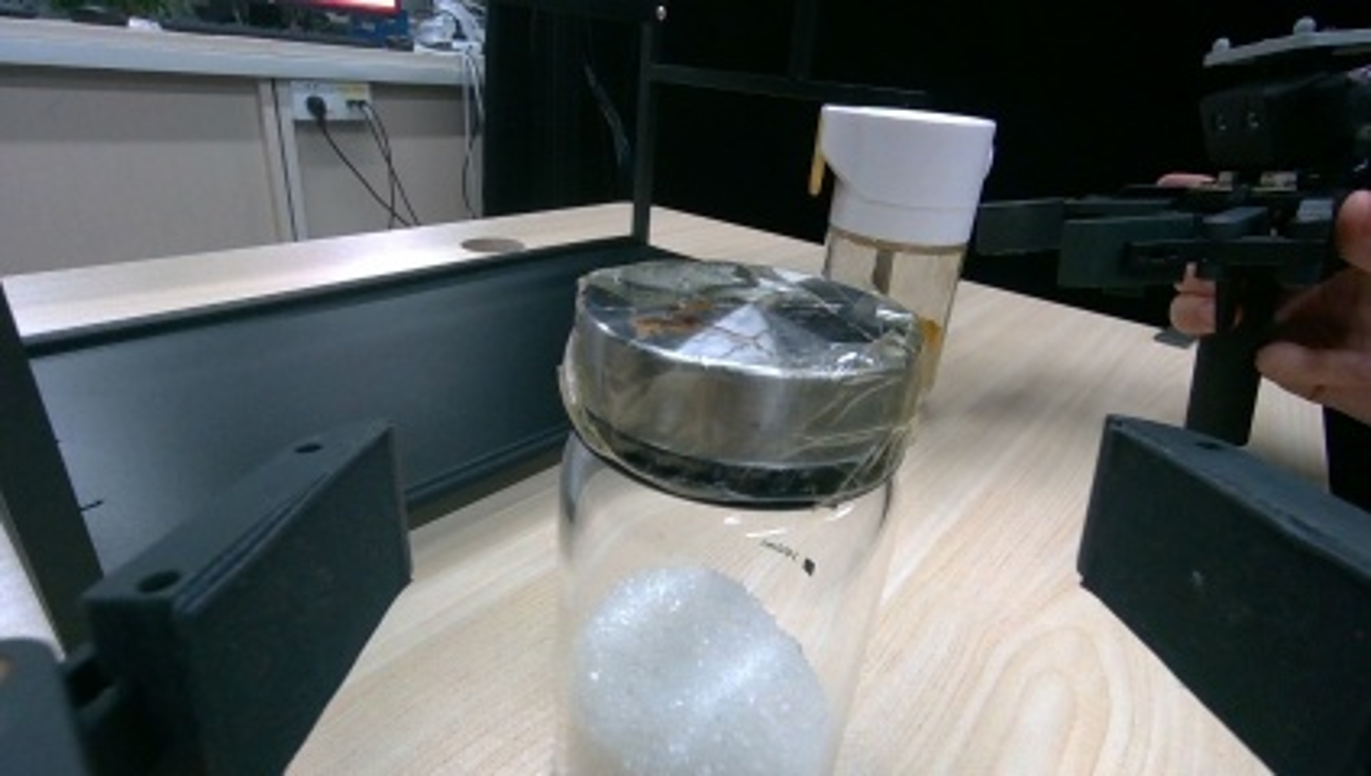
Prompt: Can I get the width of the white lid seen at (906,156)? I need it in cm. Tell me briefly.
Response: roughly 5.8 centimeters

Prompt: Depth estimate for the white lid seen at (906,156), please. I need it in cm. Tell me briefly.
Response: 27.4 centimeters.

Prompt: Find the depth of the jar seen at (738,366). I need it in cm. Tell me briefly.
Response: About 9.3 centimeters from the camera.

